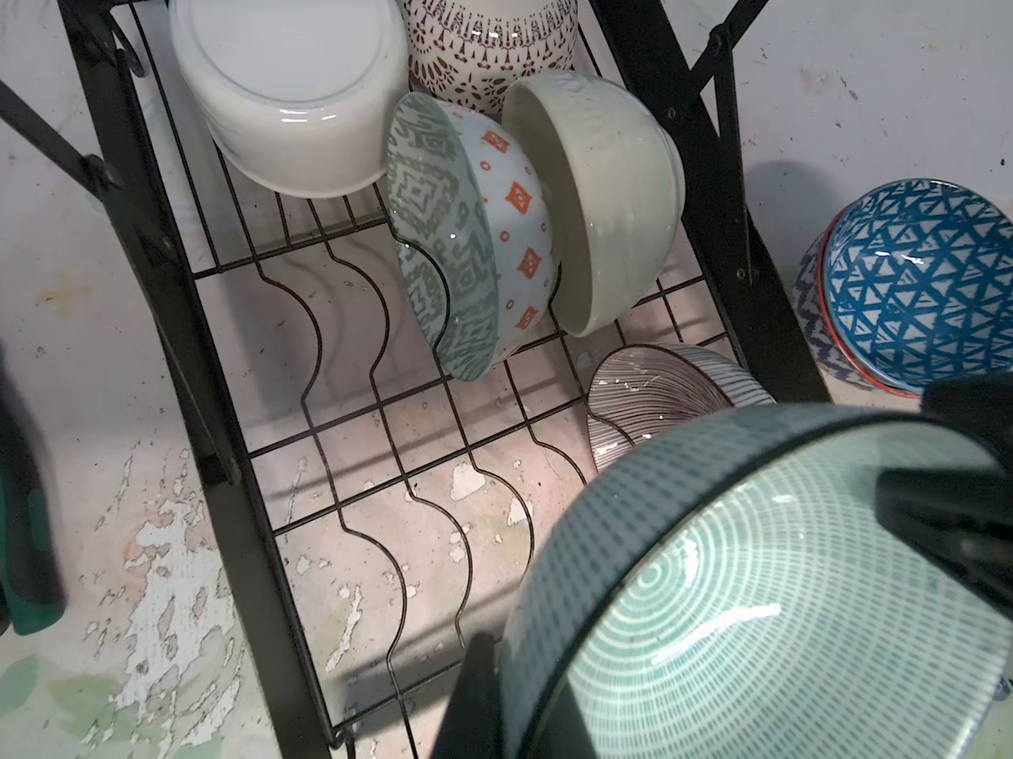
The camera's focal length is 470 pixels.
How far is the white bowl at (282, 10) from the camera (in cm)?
19.8
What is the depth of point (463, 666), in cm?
8.3
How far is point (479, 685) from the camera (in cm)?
7.6
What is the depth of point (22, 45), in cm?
26.2
